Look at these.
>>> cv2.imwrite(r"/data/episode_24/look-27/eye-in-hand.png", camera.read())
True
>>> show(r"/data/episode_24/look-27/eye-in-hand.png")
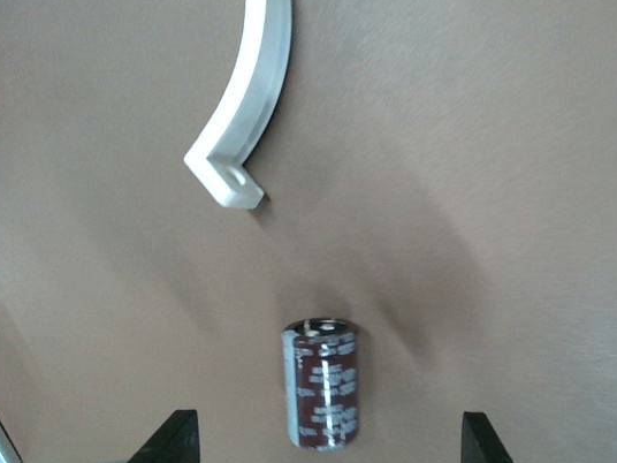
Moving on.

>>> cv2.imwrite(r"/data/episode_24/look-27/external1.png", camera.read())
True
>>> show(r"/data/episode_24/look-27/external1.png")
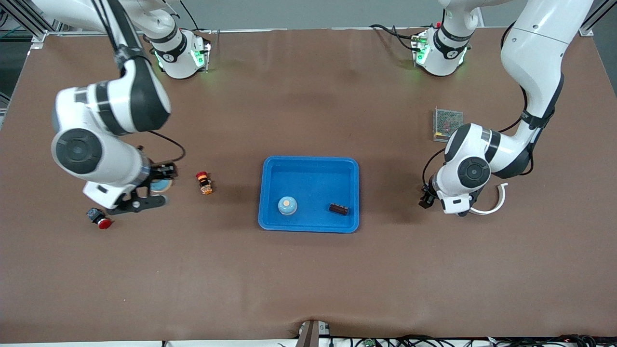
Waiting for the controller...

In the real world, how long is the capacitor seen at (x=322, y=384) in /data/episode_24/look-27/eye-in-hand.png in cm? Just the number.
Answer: 5.2
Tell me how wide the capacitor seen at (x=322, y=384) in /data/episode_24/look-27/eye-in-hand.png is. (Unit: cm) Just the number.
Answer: 2.8
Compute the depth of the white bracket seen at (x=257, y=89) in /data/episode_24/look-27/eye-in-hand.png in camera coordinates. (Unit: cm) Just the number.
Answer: 16.3
